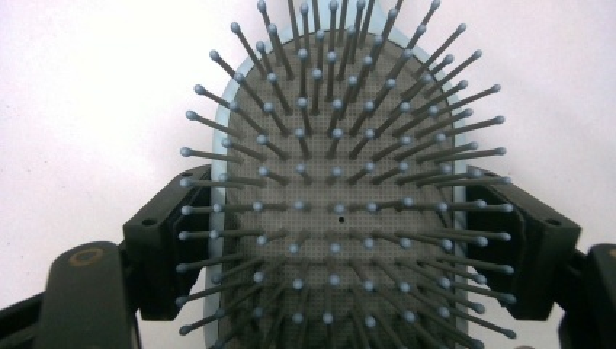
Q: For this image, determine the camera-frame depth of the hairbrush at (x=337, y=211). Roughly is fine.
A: 0.08 m
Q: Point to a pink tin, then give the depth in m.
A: no pink tin in this image
